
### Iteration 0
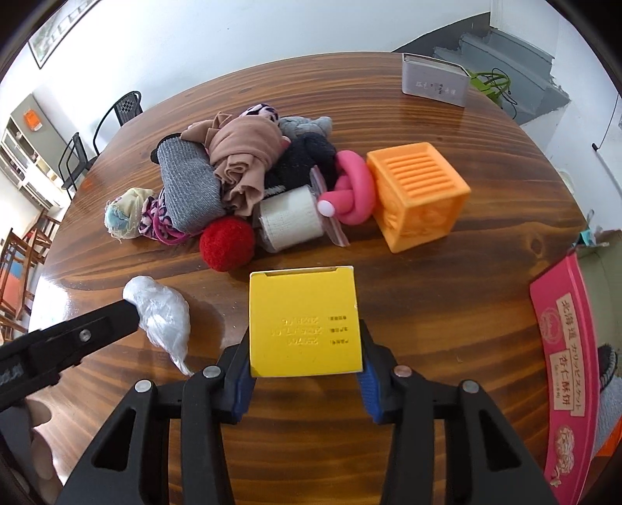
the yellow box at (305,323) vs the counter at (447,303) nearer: the yellow box

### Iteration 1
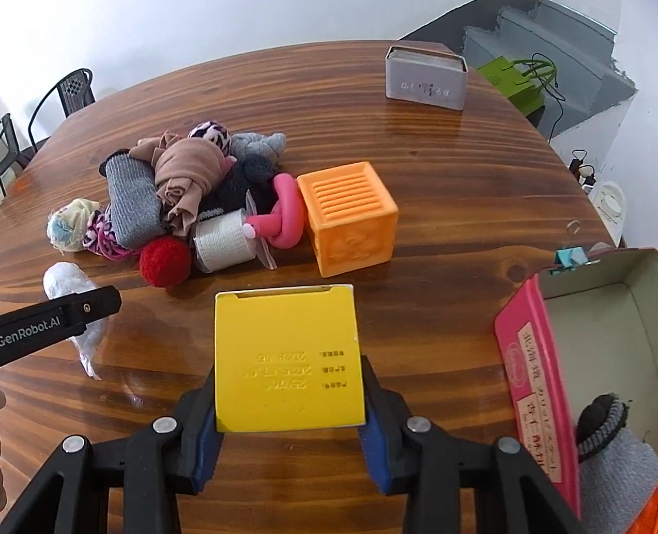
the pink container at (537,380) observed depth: 137 millimeters
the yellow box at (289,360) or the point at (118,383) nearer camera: the yellow box at (289,360)
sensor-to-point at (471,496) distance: 136 millimeters

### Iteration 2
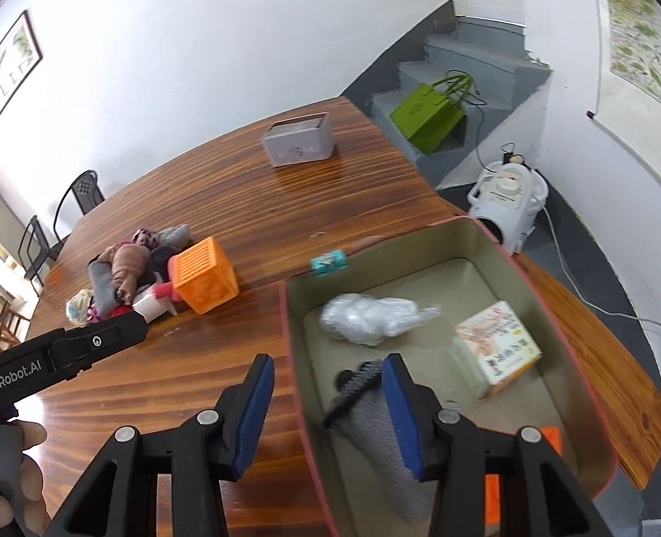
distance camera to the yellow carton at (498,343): 164 millimeters
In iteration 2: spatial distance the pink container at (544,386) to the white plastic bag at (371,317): 156 millimeters

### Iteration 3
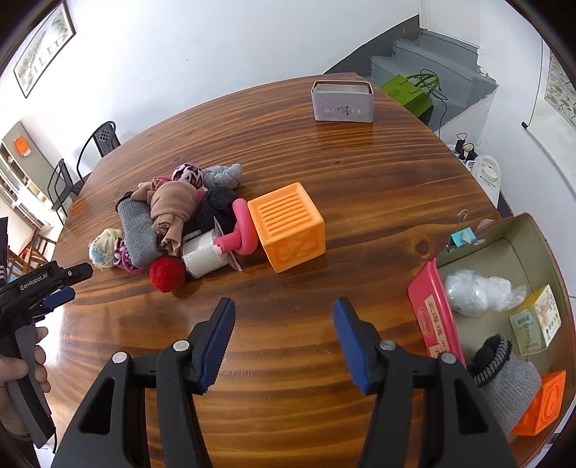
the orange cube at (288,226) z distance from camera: 178 millimeters

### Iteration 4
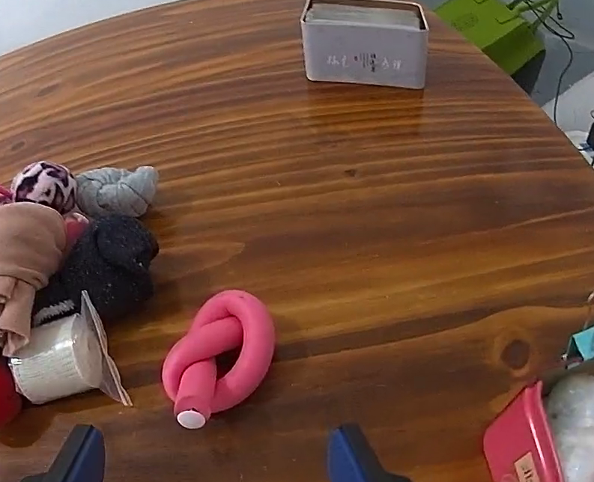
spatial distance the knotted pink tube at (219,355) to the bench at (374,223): 128 millimeters
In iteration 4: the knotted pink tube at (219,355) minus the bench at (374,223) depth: -70 millimeters
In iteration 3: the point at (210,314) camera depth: 206 millimeters
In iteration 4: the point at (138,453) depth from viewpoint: 190 millimeters
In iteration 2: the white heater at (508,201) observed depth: 438 millimeters
